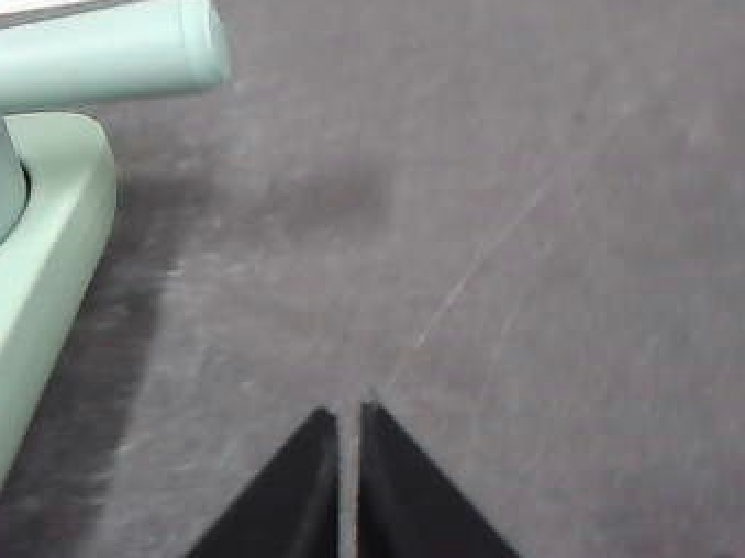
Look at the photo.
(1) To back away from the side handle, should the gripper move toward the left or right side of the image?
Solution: right
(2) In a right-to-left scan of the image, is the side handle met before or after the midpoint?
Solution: after
